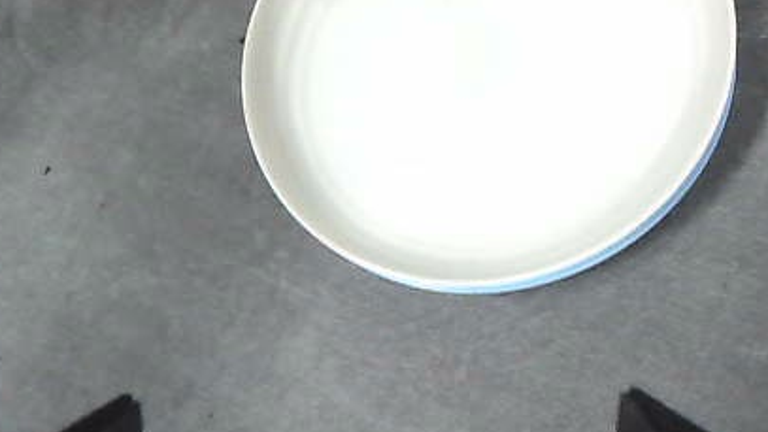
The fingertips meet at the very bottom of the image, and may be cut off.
lateral correction for the white plate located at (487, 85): 4.8 centimeters to the right
the white plate camera range: 37.8 centimeters
